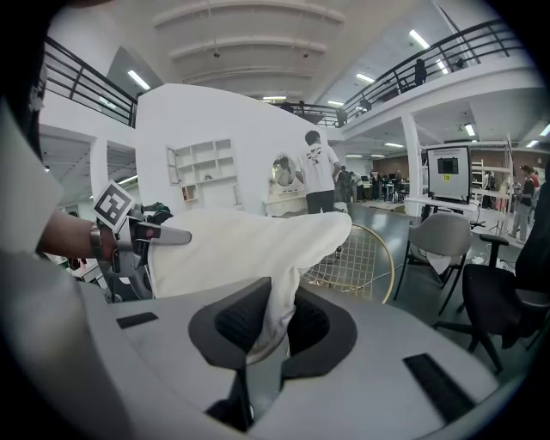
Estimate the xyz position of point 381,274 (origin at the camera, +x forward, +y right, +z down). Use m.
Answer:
(1.074, 1.092, 0.597)

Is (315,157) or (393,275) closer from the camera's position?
(393,275)

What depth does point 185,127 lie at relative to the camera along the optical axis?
1674 millimetres

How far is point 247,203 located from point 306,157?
1.24 meters

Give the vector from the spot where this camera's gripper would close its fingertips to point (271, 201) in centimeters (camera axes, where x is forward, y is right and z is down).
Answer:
(193.5, -8.0, -29.9)

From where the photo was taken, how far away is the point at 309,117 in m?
3.67

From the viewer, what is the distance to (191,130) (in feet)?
5.64

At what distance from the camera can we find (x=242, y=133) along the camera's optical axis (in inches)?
78.00

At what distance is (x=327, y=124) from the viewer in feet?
12.82

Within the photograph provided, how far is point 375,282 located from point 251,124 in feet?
9.29

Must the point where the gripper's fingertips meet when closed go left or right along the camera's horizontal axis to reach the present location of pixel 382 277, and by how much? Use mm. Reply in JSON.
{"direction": "right", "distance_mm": 1084}

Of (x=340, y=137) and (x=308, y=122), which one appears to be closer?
(x=308, y=122)

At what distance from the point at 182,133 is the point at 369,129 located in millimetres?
4382

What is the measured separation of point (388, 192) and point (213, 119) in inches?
251.15

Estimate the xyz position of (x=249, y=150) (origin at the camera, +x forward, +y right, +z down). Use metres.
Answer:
(2.071, -0.462, -1.136)

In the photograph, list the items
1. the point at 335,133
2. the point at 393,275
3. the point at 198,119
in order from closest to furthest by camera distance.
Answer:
the point at 393,275, the point at 198,119, the point at 335,133

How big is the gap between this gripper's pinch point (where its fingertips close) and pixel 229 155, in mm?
2373

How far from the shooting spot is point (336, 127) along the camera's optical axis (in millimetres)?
3791

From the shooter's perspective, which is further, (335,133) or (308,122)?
(335,133)

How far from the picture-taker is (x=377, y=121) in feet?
7.64

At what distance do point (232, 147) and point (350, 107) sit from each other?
4787mm

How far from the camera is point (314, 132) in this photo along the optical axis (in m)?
1.50

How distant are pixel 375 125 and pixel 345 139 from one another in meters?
1.32

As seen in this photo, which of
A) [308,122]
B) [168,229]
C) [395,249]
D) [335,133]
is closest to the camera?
[168,229]

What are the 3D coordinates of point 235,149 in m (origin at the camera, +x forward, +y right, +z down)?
(1.998, -0.698, -1.128)

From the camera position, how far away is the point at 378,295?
2.860ft

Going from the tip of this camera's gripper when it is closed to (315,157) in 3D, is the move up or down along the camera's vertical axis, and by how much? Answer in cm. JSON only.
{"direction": "up", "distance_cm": 75.4}
